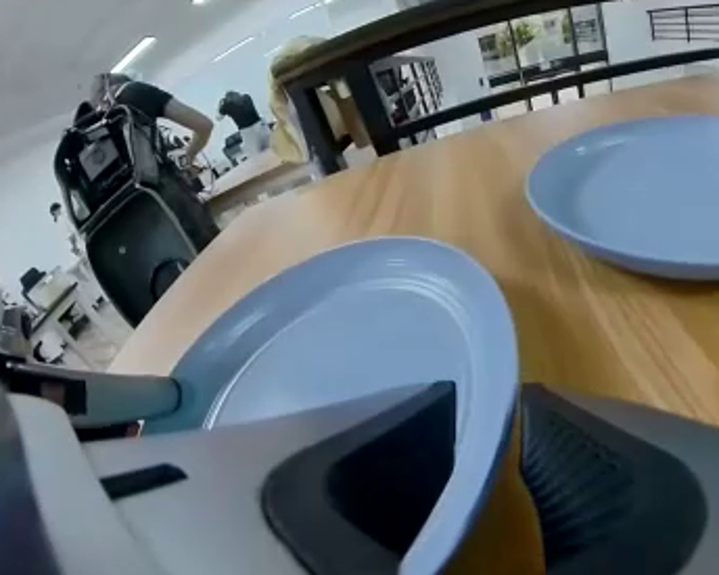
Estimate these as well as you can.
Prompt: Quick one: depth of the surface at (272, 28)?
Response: approx. 3.971 meters

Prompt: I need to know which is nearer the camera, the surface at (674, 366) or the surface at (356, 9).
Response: the surface at (674, 366)

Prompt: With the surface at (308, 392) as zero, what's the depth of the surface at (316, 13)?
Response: approx. 3.550 meters

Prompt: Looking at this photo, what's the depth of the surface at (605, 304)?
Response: approx. 0.138 meters

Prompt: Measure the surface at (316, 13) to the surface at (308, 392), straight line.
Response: approx. 5.316 meters

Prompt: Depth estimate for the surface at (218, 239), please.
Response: approx. 0.652 meters

